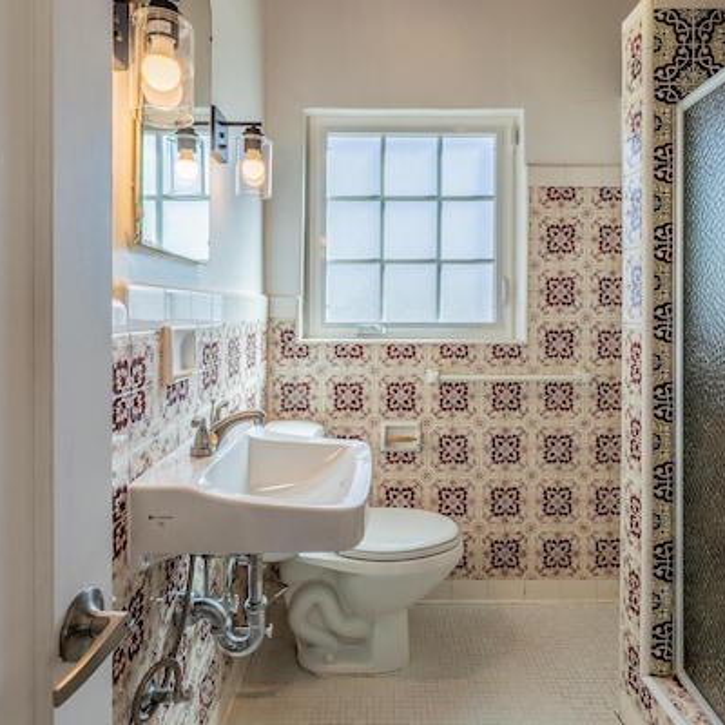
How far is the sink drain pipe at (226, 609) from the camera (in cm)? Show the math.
Edges: (233, 556), (233, 657)
True size: about 23.0 cm
Size in the image = 657 - 556 = 101 px
Focal length: about 590 px
Depth = focal length * true size / size in the image = 590 * 23.0 / 101 = 134.4 cm
